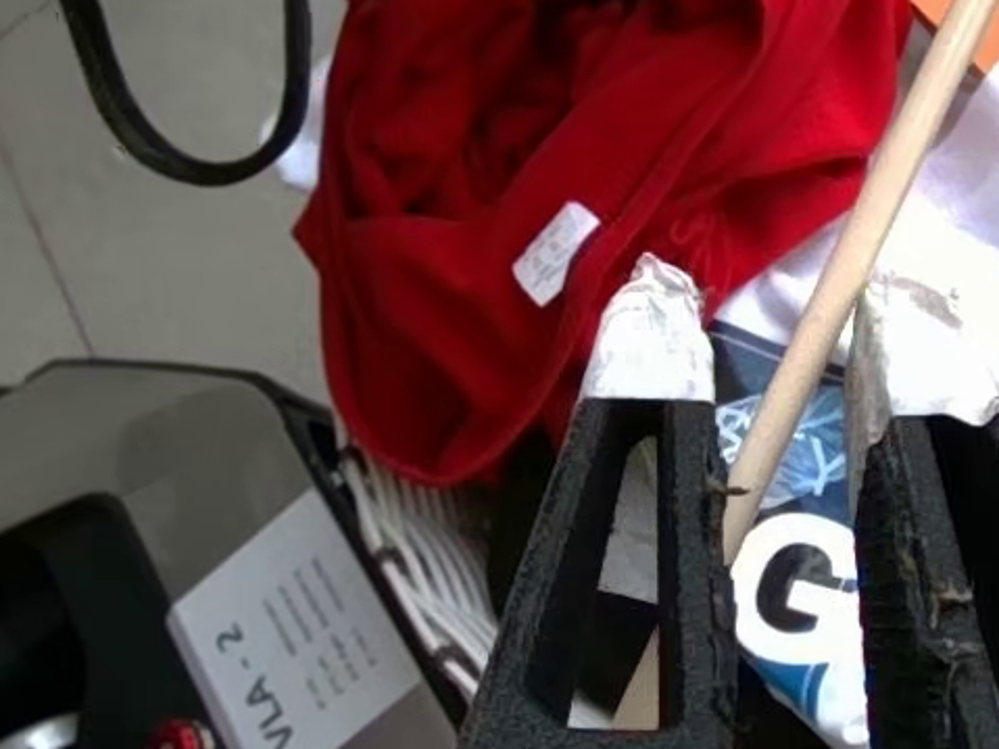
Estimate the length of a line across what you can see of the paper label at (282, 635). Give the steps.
Physical size ≈ 9.8 cm
Opposite edges: (237, 550), (341, 745)
Size in the image = √((341 - 237)² + (745 - 550)²) = 221 px
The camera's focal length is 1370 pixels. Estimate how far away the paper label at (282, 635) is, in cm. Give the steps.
Distance = focal length × physical size / size in the image = 1370 × 9.8 / 221 = 60.8 cm
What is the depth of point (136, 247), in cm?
99.1
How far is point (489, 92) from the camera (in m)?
0.420
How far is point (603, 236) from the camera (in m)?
0.394
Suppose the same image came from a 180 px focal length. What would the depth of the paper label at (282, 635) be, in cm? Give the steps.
Distance = focal length × physical size / size in the image = 180 × 9.8 / 221 = 8.0 cm
